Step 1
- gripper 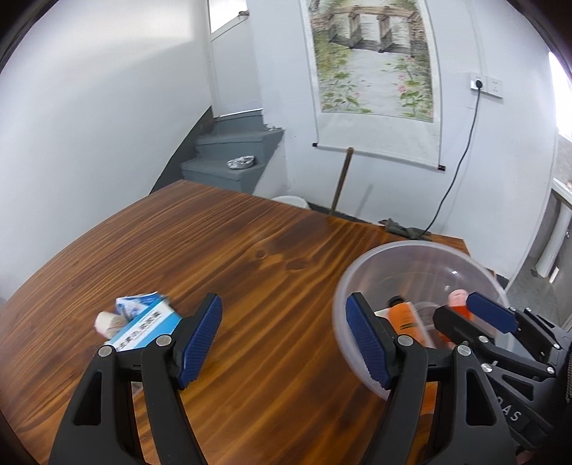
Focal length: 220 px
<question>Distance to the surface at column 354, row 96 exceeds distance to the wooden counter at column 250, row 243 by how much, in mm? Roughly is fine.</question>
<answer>565 mm.</answer>
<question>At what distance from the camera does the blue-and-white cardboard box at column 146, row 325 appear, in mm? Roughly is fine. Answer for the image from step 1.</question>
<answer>176 mm.</answer>
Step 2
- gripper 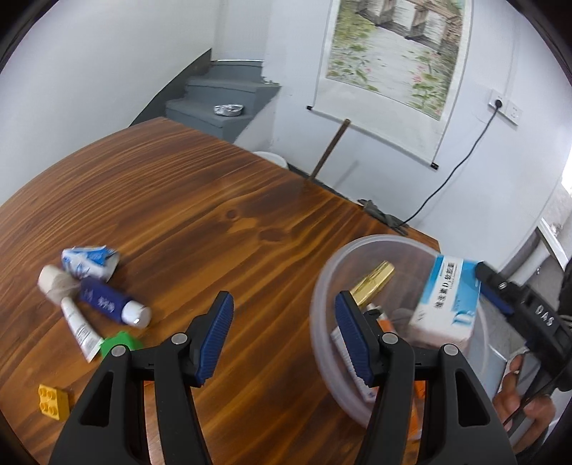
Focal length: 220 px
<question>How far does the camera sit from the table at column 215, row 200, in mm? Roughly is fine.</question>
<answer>297 mm.</answer>
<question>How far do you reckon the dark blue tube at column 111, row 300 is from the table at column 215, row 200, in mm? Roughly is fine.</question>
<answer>195 mm.</answer>
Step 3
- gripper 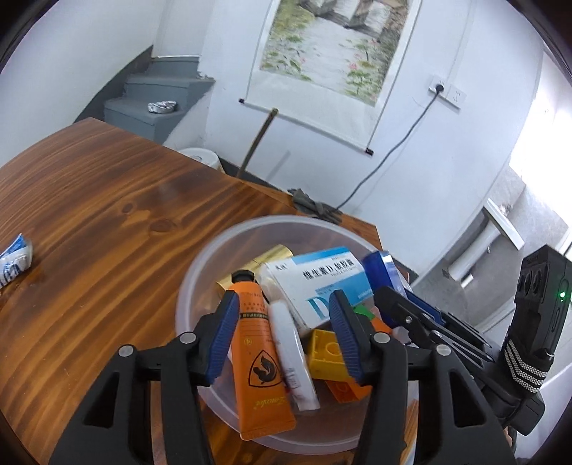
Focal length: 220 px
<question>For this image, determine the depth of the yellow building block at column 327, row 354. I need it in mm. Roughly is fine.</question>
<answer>123 mm.</answer>
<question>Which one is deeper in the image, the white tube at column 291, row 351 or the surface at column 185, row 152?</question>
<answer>The surface at column 185, row 152.</answer>
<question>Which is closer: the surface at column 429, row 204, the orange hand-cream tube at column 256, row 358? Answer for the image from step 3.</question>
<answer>The orange hand-cream tube at column 256, row 358.</answer>
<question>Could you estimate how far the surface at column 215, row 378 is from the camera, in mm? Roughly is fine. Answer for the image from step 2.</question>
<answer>145 mm.</answer>
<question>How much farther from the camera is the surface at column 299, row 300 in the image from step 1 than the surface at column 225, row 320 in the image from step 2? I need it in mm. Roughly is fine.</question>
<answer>156 mm.</answer>
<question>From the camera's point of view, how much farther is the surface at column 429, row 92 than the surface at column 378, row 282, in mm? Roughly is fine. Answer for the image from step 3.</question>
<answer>446 mm.</answer>
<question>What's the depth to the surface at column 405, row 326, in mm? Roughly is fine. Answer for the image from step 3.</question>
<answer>127 mm.</answer>
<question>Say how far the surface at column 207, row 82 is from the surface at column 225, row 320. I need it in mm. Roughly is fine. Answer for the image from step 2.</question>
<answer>1813 mm.</answer>
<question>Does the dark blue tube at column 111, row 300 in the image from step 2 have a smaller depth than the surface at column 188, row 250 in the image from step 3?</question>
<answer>Yes.</answer>
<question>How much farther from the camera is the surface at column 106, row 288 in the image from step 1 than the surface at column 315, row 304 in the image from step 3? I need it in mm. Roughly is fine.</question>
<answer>142 mm.</answer>
